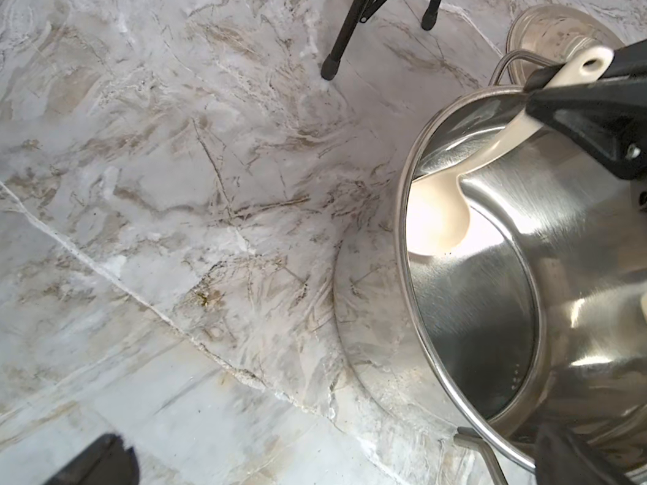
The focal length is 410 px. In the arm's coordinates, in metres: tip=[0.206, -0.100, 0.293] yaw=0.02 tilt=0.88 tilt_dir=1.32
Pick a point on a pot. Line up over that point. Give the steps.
Pot: pixel (496, 334)
Going straight down, the gripper lands at: (233, 405)
Offset right in the image ~ 0.268 m
Offset up in the image ~ 0.061 m
Image right, in the arm's axes = (cos(yaw), sin(yaw)) = (cos(0.02), sin(0.02)) = (1.000, 0.020)
Image up, in the arm's axes = (-sin(yaw), cos(yaw)) = (-0.020, 1.000)
Move = offset right * image right + offset up * image up = 0.268 * (1.000, 0.020) + 0.061 * (-0.020, 1.000) = (0.267, 0.066) m
Goal = tip + move = (0.206, -0.100) + (0.267, 0.066) = (0.473, -0.034) m
Distance to move = sqrt(0.267**2 + 0.066**2) = 0.275 m
Lined up before the move (within 0.02 m)? 0.275 >= 0.02, so no
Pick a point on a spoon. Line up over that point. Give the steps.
Spoon: pixel (435, 191)
Going straight down, the gripper lands at: (233, 405)
Offset right in the image ~ 0.141 m
Offset up in the image ~ 0.153 m
Image right, in the arm's axes = (cos(yaw), sin(yaw)) = (cos(0.02), sin(0.02)) = (1.000, 0.020)
Image up, in the arm's axes = (-sin(yaw), cos(yaw)) = (-0.020, 1.000)
Move = offset right * image right + offset up * image up = 0.141 * (1.000, 0.020) + 0.153 * (-0.020, 1.000) = (0.138, 0.156) m
Goal = tip + move = (0.206, -0.100) + (0.138, 0.156) = (0.344, 0.056) m
Distance to move = sqrt(0.138**2 + 0.156**2) = 0.208 m
Lined up before the move (within 0.02 m)? 0.208 >= 0.02, so no
